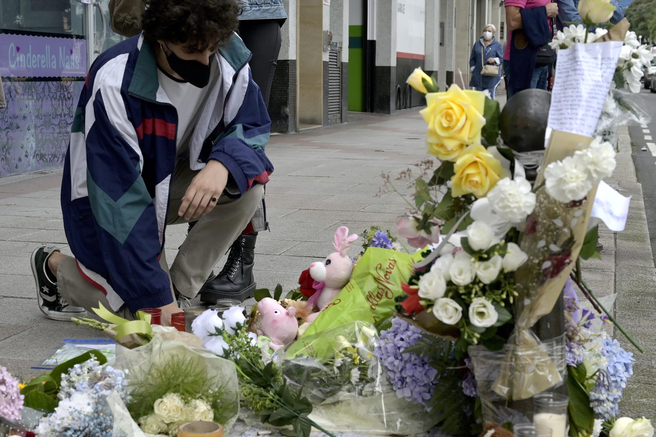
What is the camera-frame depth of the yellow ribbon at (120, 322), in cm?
361.5
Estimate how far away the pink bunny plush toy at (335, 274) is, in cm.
406.1
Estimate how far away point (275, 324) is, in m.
3.911
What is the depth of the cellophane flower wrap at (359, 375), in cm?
361.2
